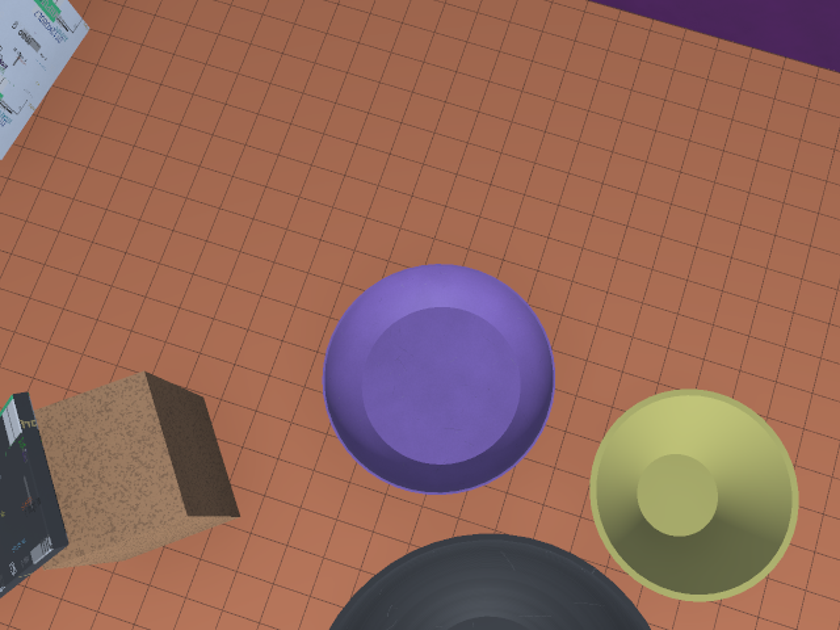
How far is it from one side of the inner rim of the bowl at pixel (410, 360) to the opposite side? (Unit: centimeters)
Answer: 11.3
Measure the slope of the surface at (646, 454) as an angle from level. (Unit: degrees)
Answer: 55
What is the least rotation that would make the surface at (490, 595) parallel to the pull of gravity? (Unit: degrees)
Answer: 52
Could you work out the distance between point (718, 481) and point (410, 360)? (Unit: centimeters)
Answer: 17.1
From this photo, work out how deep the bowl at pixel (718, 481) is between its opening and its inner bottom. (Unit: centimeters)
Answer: 3.7
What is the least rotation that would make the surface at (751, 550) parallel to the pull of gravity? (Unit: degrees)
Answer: 35
